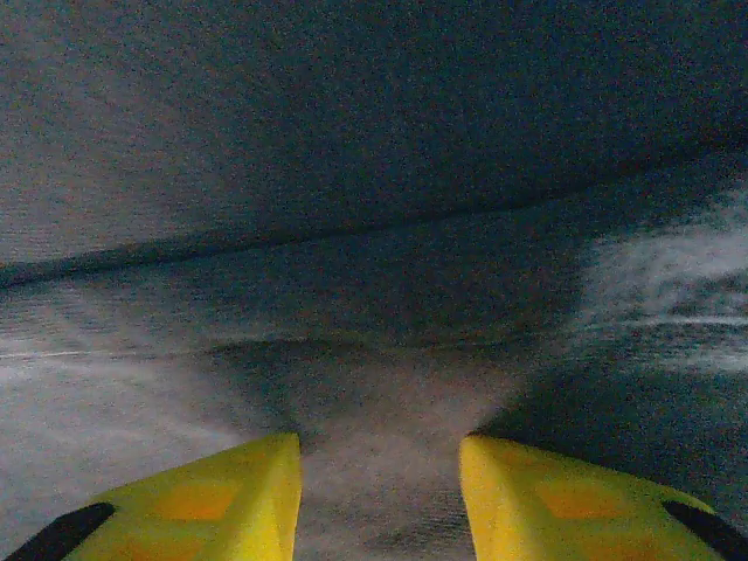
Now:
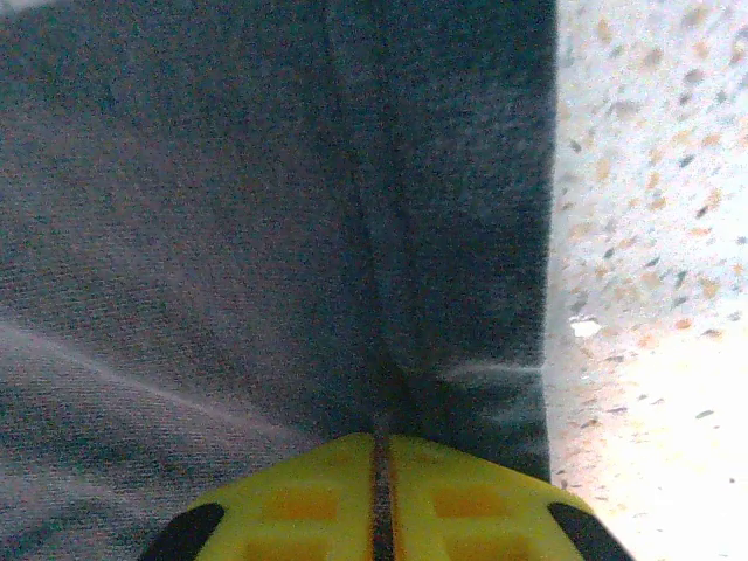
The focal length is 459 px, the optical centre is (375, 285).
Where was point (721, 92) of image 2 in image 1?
out of view
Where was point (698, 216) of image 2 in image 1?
out of view
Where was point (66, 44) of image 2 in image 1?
out of view
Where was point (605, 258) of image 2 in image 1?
out of view
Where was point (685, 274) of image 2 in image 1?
out of view
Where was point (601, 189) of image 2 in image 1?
out of view
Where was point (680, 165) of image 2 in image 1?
out of view
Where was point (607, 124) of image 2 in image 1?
out of view
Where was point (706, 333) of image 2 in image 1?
out of view
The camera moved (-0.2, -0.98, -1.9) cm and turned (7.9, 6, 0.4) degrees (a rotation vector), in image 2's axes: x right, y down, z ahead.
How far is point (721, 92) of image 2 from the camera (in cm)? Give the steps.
Match in image 1: out of view, so can't triangulate
Depth ≈ 5.9 cm
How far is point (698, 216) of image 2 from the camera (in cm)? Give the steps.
Match in image 1: out of view, so can't triangulate
Depth ≈ 6.7 cm
